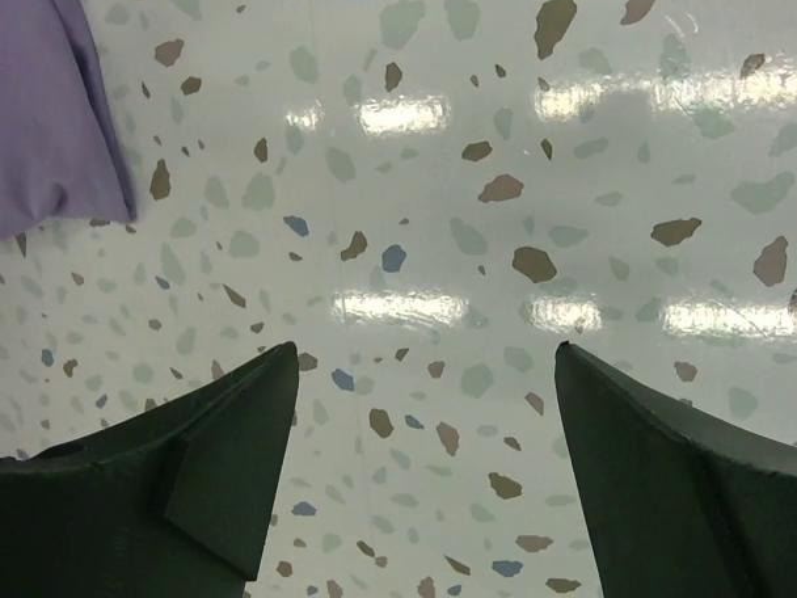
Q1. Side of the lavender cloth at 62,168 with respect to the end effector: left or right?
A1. left

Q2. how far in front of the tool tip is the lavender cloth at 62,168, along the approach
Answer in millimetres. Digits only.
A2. 150

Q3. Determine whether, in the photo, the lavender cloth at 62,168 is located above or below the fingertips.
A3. above

